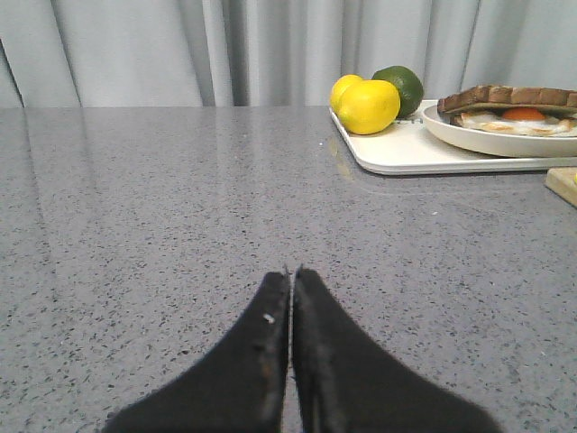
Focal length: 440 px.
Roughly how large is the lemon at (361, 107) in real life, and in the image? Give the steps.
Physical size ≈ 7.6 cm
Edge pixels: (339, 107), (399, 107)
Size in pixels = 399 - 339 = 60 px
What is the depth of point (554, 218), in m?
0.334
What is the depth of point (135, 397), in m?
0.190
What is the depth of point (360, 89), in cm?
51.5
